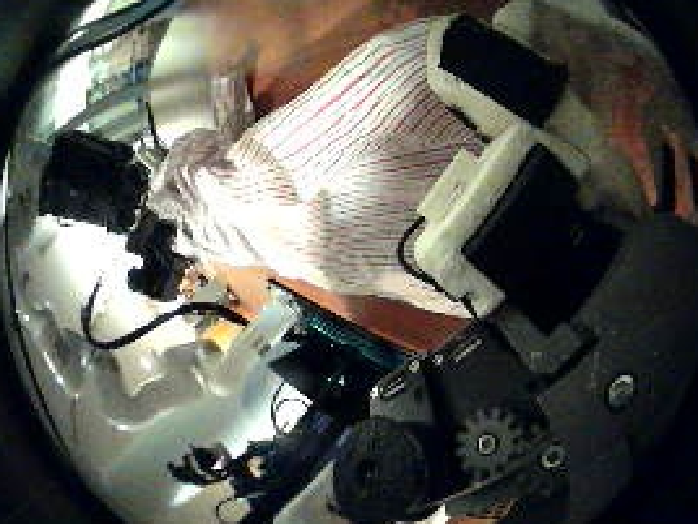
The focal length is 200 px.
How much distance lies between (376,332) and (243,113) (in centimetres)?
31.2

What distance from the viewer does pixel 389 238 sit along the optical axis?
14.4 cm

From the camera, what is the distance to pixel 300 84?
0.378ft

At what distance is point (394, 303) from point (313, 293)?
0.472ft

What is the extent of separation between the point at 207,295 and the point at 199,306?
5099 mm

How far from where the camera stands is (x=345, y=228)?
0.162m

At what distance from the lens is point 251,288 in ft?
10.849

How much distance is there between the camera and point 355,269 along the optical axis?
0.598ft

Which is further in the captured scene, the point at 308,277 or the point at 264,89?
the point at 308,277

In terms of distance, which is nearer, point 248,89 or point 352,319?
point 248,89

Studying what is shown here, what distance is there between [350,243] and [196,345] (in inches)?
21.84

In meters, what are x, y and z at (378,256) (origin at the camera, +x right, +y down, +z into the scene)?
(0.024, -0.004, 0.159)

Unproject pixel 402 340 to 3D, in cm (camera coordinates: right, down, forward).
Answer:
(7.0, 10.4, 24.9)

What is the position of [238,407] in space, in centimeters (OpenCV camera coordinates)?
(-55.5, 74.4, 78.2)

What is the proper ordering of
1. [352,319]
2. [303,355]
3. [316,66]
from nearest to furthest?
1. [316,66]
2. [352,319]
3. [303,355]

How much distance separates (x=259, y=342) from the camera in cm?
47.8

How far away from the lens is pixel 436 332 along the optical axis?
20.1 cm

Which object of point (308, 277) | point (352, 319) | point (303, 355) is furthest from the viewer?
point (303, 355)

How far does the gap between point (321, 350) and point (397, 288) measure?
23.49 inches

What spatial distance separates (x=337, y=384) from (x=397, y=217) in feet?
1.692

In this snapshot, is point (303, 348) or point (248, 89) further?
point (303, 348)

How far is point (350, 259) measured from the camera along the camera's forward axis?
178 mm

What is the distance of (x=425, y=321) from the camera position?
0.657 ft
